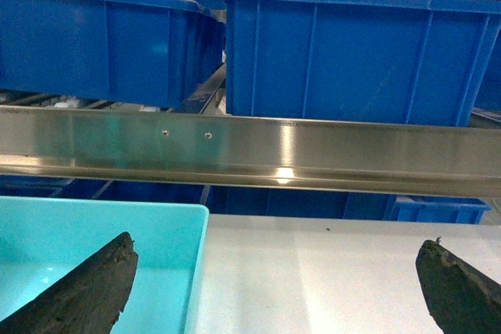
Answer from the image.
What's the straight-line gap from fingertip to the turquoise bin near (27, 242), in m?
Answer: The fingertips are 0.426 meters from the turquoise bin near (27, 242).
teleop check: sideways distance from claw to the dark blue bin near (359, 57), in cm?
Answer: 12.3 centimeters right.
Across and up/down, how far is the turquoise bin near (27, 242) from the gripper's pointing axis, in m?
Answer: In gripper coordinates, pointing the fingers straight at the turquoise bin near (27, 242) calls for a shift of 0.282 meters left and 0.218 meters down.
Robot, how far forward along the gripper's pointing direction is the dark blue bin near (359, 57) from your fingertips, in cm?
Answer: 34.8 centimeters or so.
